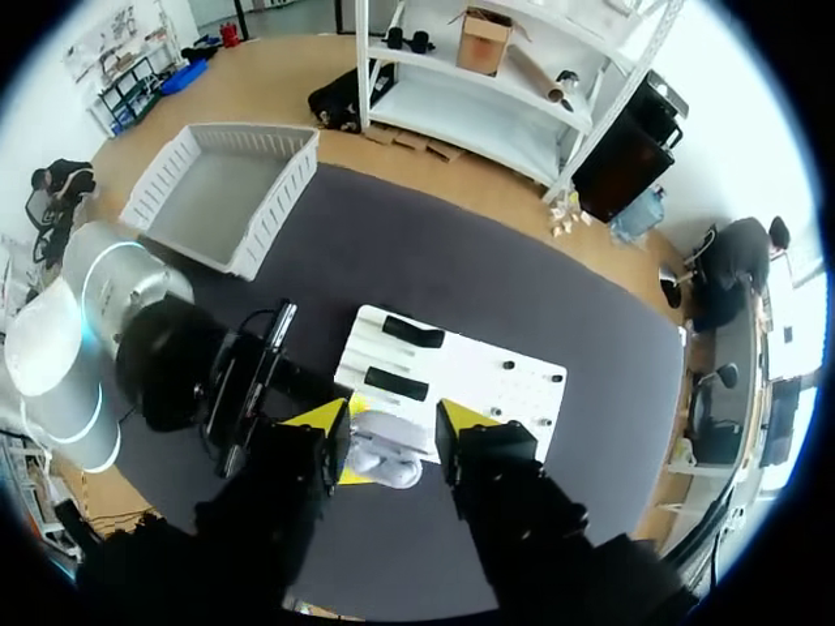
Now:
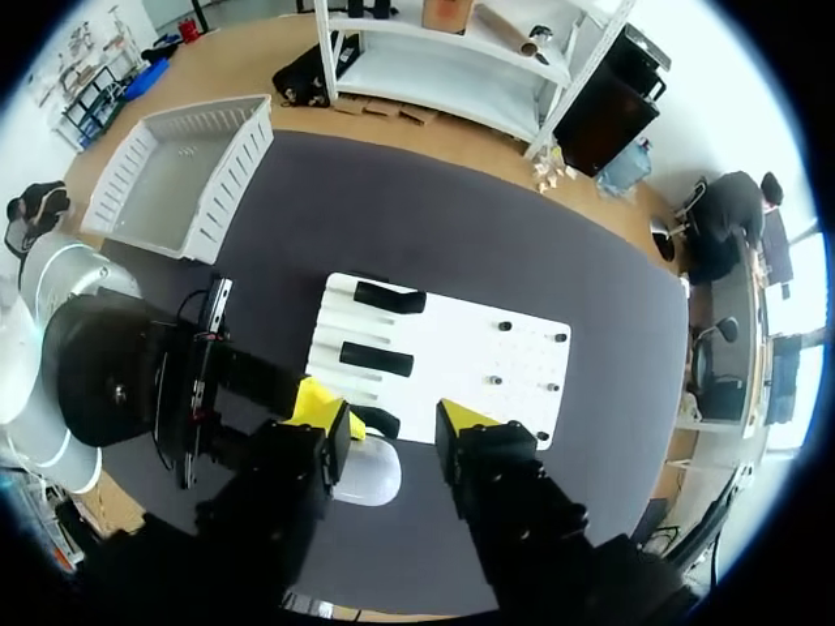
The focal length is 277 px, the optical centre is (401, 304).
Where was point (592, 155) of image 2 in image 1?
[608, 202]
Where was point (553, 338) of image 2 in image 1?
[550, 379]
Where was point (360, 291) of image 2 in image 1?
[388, 324]
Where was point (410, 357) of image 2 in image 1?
[425, 385]
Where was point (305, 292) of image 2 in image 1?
[338, 319]
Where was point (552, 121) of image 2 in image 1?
[572, 167]
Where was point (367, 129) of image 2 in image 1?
[396, 163]
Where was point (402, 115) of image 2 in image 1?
[429, 150]
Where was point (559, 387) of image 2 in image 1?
[551, 423]
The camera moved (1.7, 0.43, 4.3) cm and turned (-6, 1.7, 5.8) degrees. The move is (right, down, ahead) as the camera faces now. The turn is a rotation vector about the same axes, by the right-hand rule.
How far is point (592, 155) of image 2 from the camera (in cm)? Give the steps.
Same point in image 1: (608, 202)
Lens distortion: too large to triangulate
Depth ~ 111.3 cm
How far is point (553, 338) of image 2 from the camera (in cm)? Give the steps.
Same point in image 1: (550, 379)
Lens distortion: too large to triangulate
Depth ~ 29.6 cm
